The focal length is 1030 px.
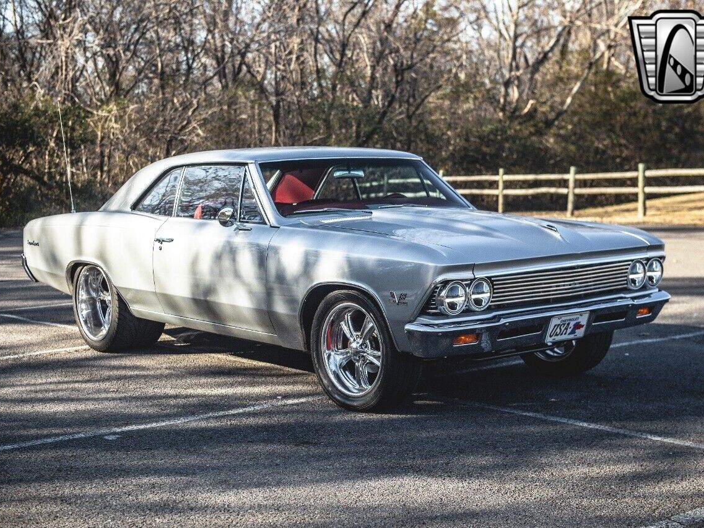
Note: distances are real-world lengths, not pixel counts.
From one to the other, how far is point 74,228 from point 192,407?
8.42ft

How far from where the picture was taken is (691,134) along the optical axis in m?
37.1

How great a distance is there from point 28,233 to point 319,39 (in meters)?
24.2

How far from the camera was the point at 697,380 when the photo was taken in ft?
22.5

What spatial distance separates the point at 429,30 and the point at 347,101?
5341mm

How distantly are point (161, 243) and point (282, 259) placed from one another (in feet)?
4.22

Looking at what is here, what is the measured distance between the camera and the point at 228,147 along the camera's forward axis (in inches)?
1089

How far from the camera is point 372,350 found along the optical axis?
19.7ft

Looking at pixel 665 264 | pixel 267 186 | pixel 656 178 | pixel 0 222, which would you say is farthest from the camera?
pixel 656 178

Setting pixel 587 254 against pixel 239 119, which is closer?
pixel 587 254

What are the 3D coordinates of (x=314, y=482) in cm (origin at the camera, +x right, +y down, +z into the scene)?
(-17, 98, 464)

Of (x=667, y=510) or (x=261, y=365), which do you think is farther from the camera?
(x=261, y=365)

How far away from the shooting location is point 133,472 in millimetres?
4800

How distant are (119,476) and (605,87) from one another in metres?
34.2

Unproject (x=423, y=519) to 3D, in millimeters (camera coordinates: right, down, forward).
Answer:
(286, 1029, 4146)

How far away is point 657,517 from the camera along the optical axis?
4.17 m

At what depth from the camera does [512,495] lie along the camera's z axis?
4464mm

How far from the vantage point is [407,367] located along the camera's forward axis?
5.80 metres

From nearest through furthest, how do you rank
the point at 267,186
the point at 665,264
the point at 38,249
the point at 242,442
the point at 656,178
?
1. the point at 242,442
2. the point at 267,186
3. the point at 38,249
4. the point at 665,264
5. the point at 656,178

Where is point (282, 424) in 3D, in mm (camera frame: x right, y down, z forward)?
(-388, 889, 5705)

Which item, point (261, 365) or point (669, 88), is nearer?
point (261, 365)

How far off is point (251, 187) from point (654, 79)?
97.0 ft

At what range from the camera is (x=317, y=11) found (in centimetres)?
3056
